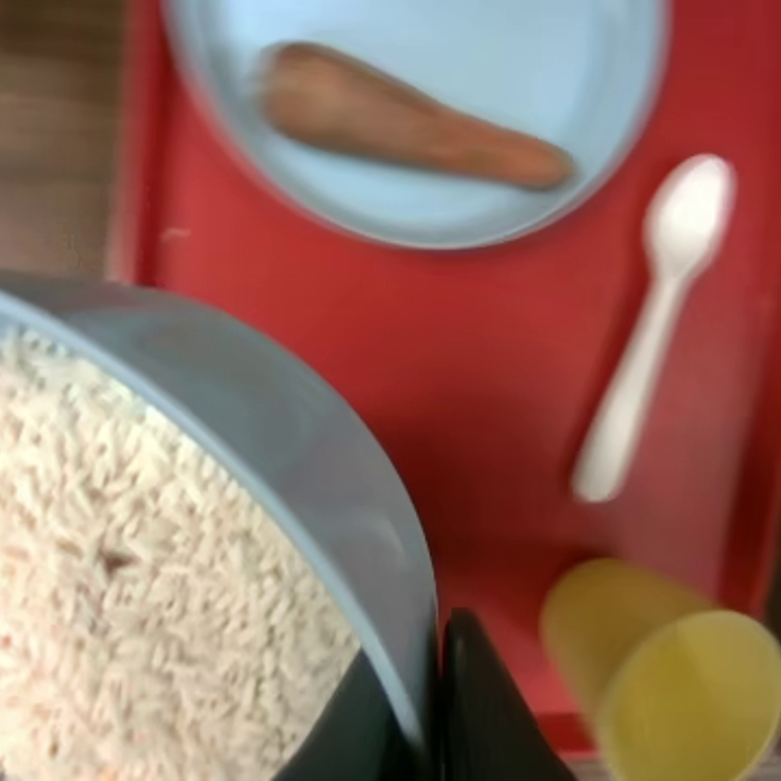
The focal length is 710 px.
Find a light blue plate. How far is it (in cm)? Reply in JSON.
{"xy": [547, 66], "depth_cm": 28.9}
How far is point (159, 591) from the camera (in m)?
0.135
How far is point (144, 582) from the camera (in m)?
0.136
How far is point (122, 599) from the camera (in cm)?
13.7
